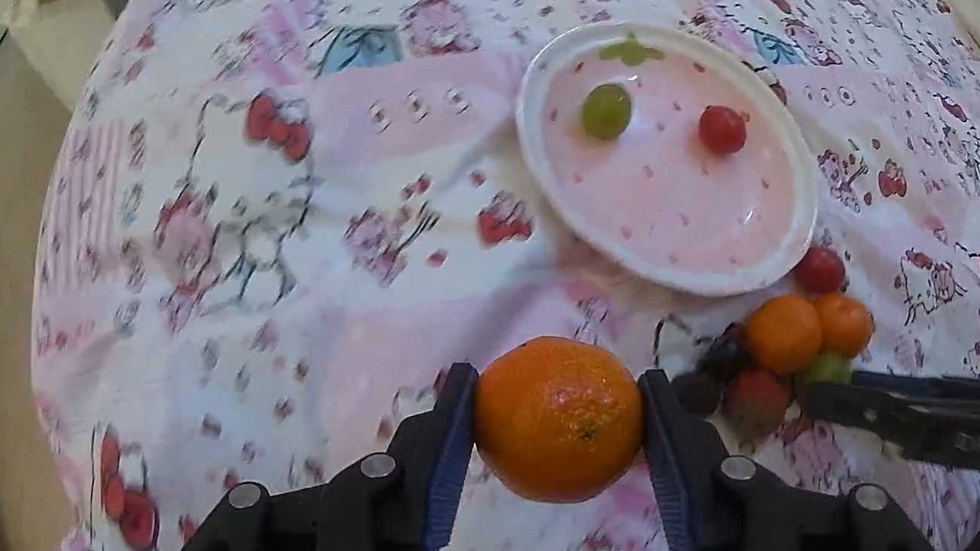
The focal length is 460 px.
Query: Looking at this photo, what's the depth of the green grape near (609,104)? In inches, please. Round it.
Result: 10 inches
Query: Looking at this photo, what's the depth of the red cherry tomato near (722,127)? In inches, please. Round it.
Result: 11 inches
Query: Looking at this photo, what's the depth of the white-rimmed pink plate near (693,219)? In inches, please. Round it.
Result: 11 inches
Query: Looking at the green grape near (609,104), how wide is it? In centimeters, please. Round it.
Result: 3 centimeters
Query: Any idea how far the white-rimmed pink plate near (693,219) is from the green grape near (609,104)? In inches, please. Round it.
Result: 3 inches
